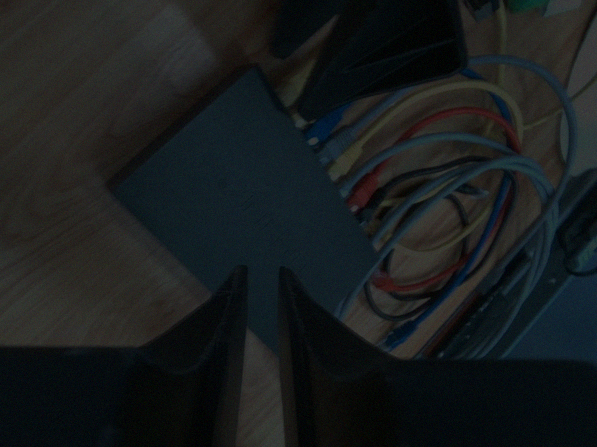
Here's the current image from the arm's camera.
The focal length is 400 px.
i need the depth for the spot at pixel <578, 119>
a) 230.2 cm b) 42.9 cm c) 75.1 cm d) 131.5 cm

b

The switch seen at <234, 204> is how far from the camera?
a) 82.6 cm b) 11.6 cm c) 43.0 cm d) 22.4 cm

d

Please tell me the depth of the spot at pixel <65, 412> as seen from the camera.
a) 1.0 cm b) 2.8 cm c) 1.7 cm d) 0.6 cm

b

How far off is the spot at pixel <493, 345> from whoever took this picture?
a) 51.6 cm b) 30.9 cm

a

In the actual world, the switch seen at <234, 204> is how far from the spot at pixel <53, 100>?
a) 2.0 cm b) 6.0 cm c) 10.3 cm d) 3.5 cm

c

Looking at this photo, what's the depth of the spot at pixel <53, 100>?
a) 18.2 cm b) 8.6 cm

a

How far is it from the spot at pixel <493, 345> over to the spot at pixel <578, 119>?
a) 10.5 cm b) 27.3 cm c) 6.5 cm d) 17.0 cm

b

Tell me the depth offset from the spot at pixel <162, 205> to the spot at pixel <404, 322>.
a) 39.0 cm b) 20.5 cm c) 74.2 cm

b

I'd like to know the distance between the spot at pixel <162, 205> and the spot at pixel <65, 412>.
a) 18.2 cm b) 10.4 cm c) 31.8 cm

a

